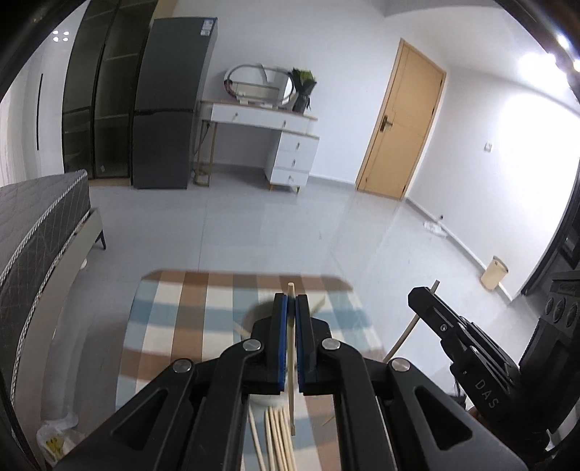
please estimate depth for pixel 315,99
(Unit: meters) 1.87
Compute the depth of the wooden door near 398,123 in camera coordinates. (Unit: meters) 2.22
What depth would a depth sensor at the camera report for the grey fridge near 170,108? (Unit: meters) 1.18
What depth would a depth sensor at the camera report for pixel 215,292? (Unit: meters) 0.51
